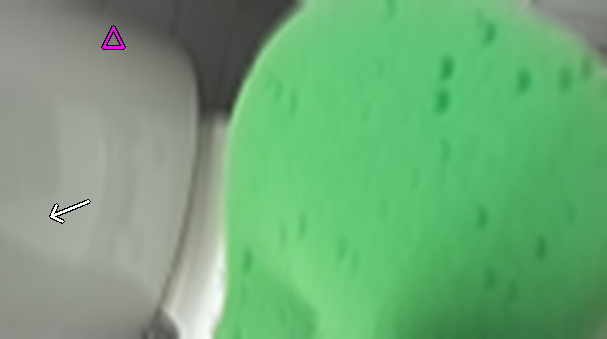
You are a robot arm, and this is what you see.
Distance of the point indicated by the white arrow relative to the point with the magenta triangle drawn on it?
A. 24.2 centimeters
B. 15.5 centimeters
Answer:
B
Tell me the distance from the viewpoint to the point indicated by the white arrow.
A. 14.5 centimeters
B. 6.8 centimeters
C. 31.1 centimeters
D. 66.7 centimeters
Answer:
C
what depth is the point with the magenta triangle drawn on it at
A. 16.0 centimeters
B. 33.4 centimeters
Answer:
B
